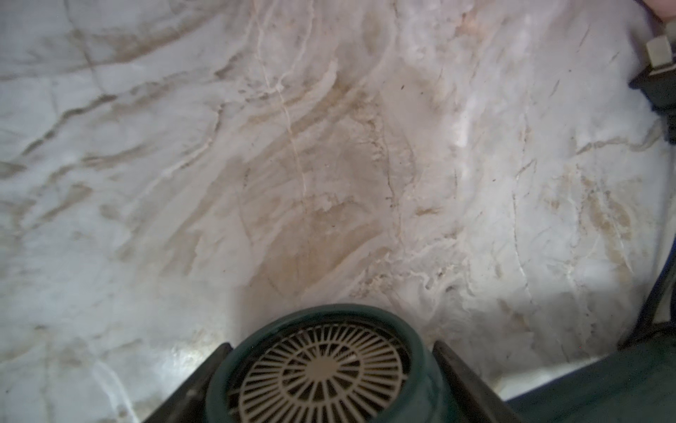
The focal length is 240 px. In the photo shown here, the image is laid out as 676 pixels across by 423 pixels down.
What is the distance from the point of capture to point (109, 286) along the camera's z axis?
92 millimetres

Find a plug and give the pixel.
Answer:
(659, 59)

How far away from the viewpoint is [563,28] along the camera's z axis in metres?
0.113

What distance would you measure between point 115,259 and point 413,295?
0.126m

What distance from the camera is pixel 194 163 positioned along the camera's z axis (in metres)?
0.093

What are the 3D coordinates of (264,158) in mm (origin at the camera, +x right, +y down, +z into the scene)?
(-28, -23, 97)

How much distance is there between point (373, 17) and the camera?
3.89 inches

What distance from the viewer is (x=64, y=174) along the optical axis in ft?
0.284

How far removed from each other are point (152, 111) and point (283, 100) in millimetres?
49

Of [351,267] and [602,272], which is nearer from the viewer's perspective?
[351,267]

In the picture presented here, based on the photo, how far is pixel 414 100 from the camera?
0.105m

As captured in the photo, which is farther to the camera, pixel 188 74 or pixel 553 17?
pixel 553 17

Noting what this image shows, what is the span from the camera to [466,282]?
0.118 metres

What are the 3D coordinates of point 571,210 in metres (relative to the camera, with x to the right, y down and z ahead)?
(0.124, -0.005, 0.124)

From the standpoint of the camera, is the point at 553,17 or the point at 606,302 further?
the point at 606,302

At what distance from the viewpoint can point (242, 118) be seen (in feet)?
0.310

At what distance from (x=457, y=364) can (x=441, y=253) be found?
4.8cm

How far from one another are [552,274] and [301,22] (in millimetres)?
167
